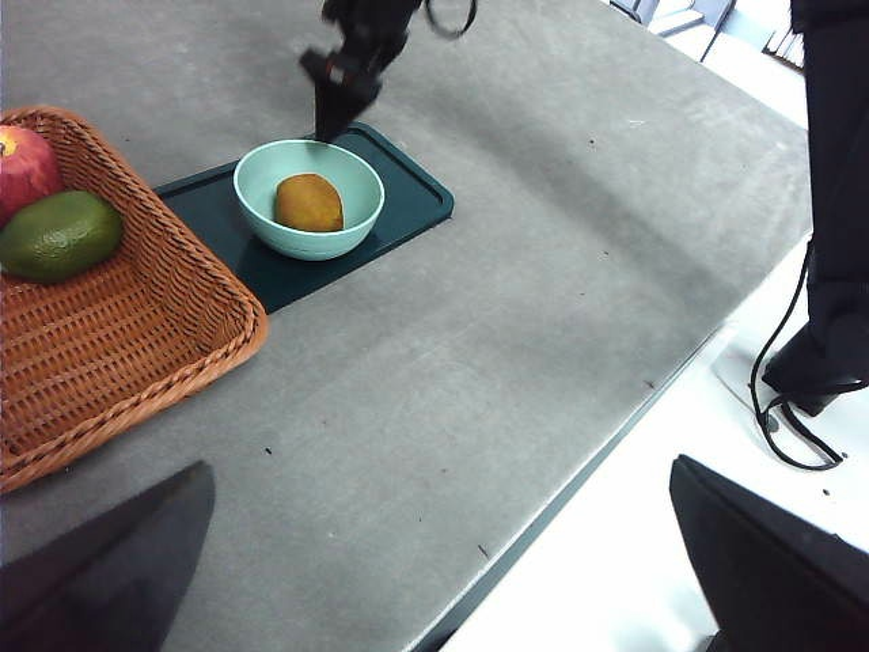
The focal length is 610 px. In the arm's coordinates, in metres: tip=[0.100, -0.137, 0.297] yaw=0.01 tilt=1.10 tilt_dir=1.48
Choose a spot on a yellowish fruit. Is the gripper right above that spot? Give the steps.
Yellowish fruit: pixel (310, 203)
Where the gripper would land: below the picture
Offset right in the picture ≈ -0.070 m
Offset up in the picture ≈ 0.360 m
Picture right, in the arm's axes = (cos(yaw), sin(yaw)) = (cos(0.01), sin(0.01)) = (1.000, 0.010)
Picture up, in the arm's axes = (-sin(yaw), cos(yaw)) = (-0.010, 1.000)
Move = offset right · picture right + offset up · picture up = -0.070 · (1.000, 0.010) + 0.360 · (-0.010, 1.000) = (-0.074, 0.359) m
New position = tip + move = (0.100, -0.137) + (-0.074, 0.359) = (0.026, 0.222) m
Length of the move = √((-0.074)² + 0.359²) = 0.367 m
Lined up (within 0.02 m)? 0.367 ≥ 0.02, so no
